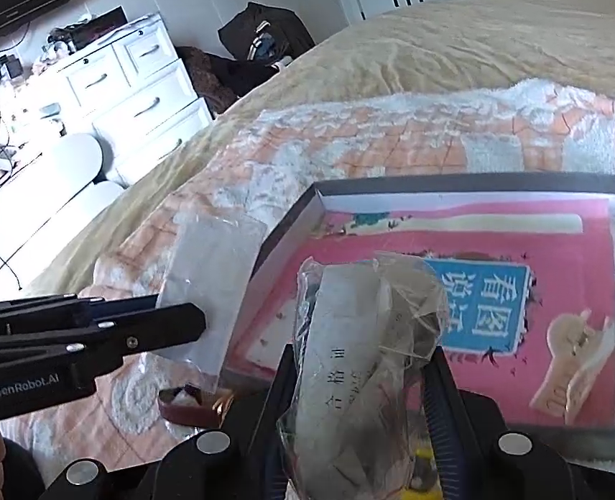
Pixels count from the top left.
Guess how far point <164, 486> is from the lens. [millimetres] 66 millimetres
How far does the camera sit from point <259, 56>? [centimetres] 215.2 centimetres
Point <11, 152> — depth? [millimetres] 1260 millimetres
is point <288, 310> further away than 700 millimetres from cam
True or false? False
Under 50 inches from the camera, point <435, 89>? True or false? True
